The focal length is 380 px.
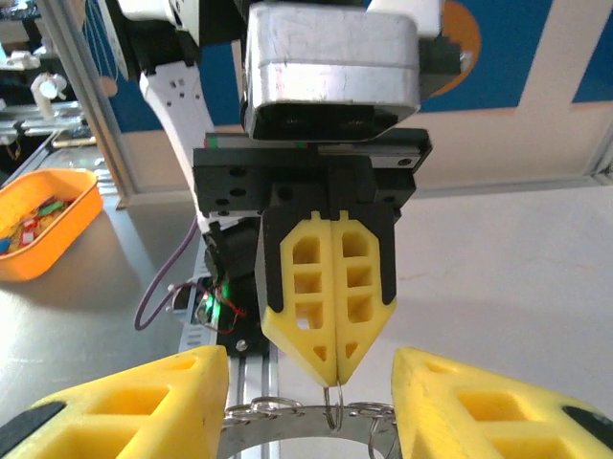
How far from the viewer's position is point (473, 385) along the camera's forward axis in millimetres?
71

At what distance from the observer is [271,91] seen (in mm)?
90

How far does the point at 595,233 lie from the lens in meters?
0.64

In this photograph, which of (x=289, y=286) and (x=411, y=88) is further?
(x=289, y=286)

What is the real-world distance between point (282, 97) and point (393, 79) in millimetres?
27

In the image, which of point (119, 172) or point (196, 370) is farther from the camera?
point (119, 172)

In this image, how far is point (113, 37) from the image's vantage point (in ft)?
1.30

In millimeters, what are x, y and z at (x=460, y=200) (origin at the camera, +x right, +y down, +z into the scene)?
(299, -56, 721)

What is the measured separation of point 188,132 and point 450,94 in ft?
1.67

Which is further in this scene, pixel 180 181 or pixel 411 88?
pixel 180 181

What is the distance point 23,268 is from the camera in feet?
1.85

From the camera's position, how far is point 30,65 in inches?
37.55

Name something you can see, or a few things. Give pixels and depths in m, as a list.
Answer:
- orange plastic tray (57,239): 0.606 m

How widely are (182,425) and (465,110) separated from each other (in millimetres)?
788

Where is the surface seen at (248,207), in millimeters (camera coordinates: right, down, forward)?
(-25, -10, 168)

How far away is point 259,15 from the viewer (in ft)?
0.29

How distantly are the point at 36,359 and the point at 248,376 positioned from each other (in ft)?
0.92

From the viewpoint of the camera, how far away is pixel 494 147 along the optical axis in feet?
2.58
